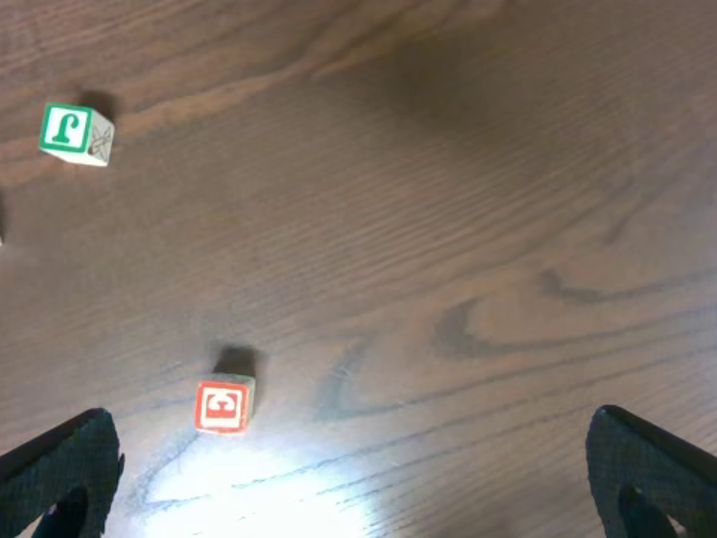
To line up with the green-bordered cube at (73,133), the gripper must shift left.
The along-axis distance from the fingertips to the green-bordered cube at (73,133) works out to 0.231 meters.
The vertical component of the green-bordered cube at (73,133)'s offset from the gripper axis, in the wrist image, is 0.023 meters up.
